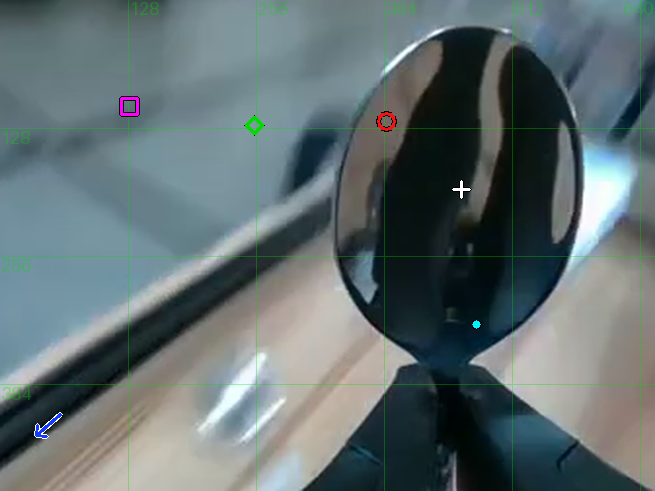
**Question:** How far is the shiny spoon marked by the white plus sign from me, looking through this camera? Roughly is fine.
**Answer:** 4 inches

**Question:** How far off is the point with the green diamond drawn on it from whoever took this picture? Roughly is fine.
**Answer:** 98 inches

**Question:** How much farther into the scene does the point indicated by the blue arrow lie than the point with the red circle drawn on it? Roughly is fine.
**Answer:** 9 inches

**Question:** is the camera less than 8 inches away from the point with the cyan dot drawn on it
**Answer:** Yes

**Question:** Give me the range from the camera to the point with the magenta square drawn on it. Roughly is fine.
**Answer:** 94 inches

